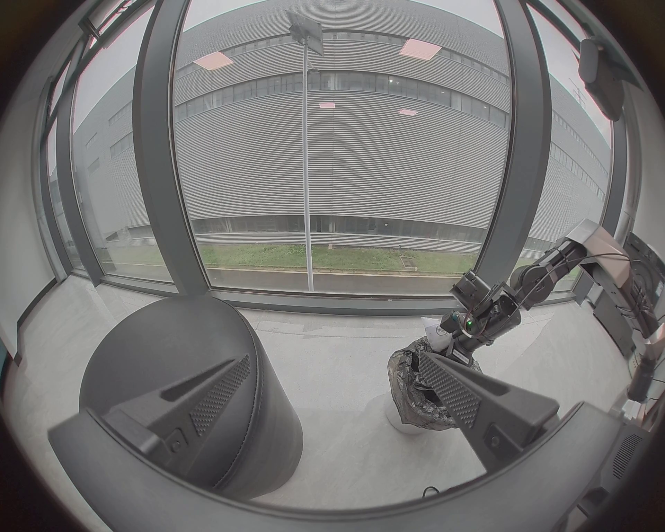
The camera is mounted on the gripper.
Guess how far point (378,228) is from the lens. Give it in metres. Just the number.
0.658
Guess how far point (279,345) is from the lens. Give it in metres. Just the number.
0.645
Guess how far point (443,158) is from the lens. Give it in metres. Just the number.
0.504
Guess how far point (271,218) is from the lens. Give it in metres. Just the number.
0.649
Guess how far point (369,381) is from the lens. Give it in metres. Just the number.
0.524
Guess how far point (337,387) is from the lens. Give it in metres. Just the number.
0.511
